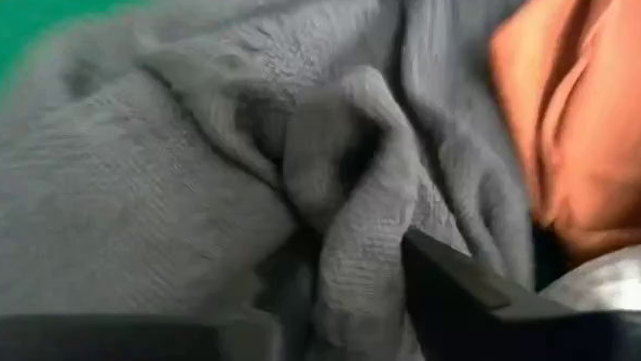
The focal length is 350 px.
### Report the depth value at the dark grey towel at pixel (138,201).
0.099 m.

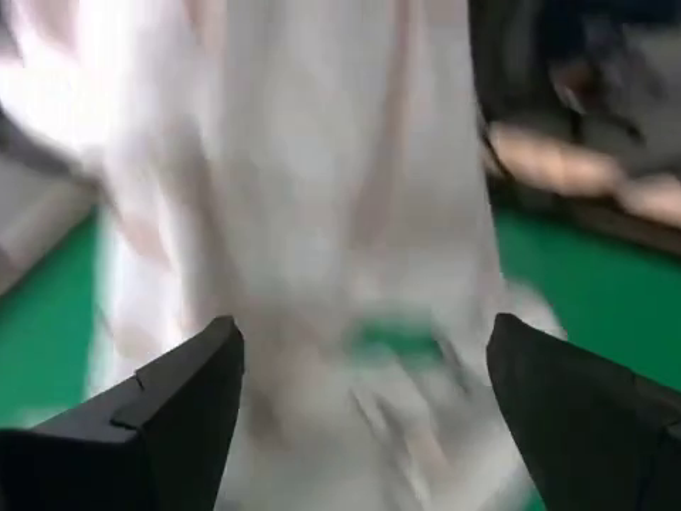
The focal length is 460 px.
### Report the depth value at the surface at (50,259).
0.456 m.

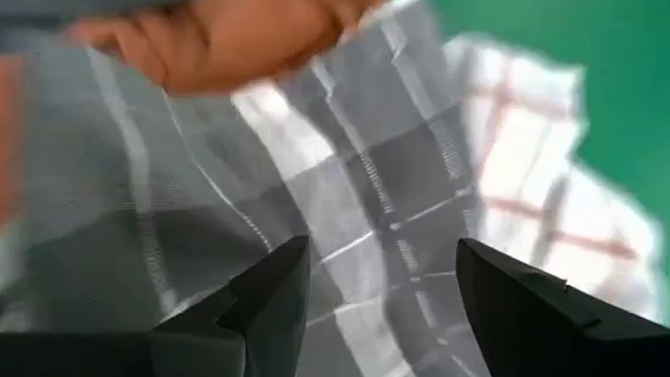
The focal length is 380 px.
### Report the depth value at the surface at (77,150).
0.145 m.

